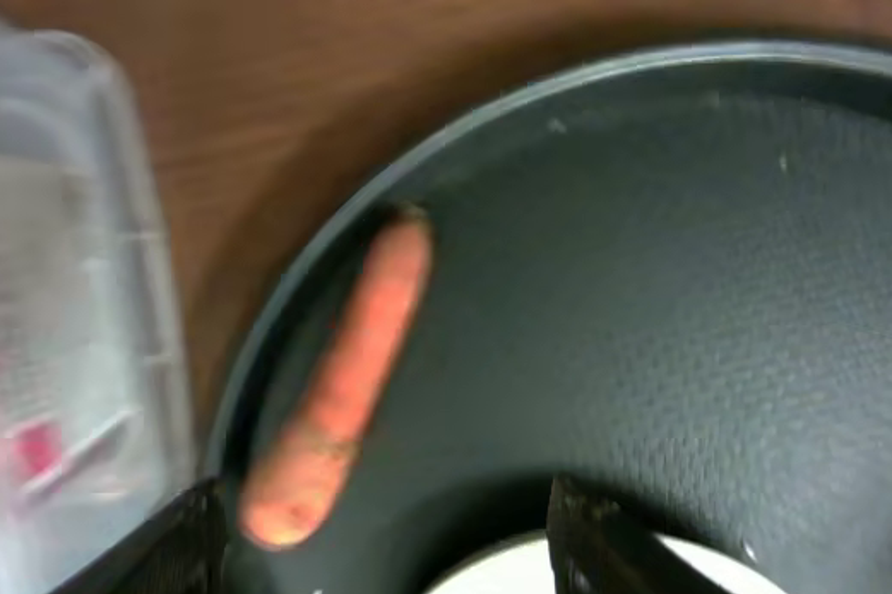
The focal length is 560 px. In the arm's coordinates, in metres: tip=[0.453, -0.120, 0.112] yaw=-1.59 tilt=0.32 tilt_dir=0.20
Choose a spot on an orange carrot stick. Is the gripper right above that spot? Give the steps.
Orange carrot stick: at (348, 377)
Spot straight below the gripper: (411, 355)
Offset right in the image ≈ -0.021 m
Offset up in the image ≈ -0.002 m
Image right, in the arm's axes = (cos(yaw), sin(yaw)) = (cos(-1.59), sin(-1.59)) = (-0.019, -1.000)
Image up, in the arm's axes = (-sin(yaw), cos(yaw)) = (1.000, -0.019)
Move = offset right × image right + offset up × image up = -0.021 × (-0.019, -1.000) + (-0.002) × (1.000, -0.019) = (-0.002, 0.021) m
Goal = tip + move = (0.453, -0.120) + (-0.002, 0.021) = (0.451, -0.099) m
Length of the move = √((-0.002)² + 0.021²) = 0.021 m
Lined up (within 0.02 m)? 0.021 ≥ 0.02, so no
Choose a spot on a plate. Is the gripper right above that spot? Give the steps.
Plate: at (529, 579)
Spot straight below the gripper: (411, 355)
Offset right in the image ≈ 0.047 m
Offset up in the image ≈ -0.084 m
Image right, in the arm's axes = (cos(yaw), sin(yaw)) = (cos(-1.59), sin(-1.59)) = (-0.019, -1.000)
Image up, in the arm's axes = (-sin(yaw), cos(yaw)) = (1.000, -0.019)
Move = offset right × image right + offset up × image up = 0.047 × (-0.019, -1.000) + (-0.084) × (1.000, -0.019) = (-0.085, -0.045) m
Goal = tip + move = (0.453, -0.120) + (-0.085, -0.045) = (0.368, -0.165) m
Length of the move = √((-0.085)² + (-0.045)²) = 0.096 m
Lined up (within 0.02 m)? 0.096 ≥ 0.02, so no
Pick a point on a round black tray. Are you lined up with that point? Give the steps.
Round black tray: at (665, 257)
Spot straight below the gripper: (411, 355)
Offset right in the image ≈ 0.091 m
Offset up in the image ≈ 0.039 m
Image right, in the arm's axes = (cos(yaw), sin(yaw)) = (cos(-1.59), sin(-1.59)) = (-0.019, -1.000)
Image up, in the arm's axes = (-sin(yaw), cos(yaw)) = (1.000, -0.019)
Move = offset right × image right + offset up × image up = 0.091 × (-0.019, -1.000) + 0.039 × (1.000, -0.019) = (0.037, -0.092) m
Goal = tip + move = (0.453, -0.120) + (0.037, -0.092) = (0.490, -0.212) m
Length of the move = √(0.037² + (-0.092)²) = 0.099 m
Lined up (within 0.02 m)? 0.099 ≥ 0.02, so no
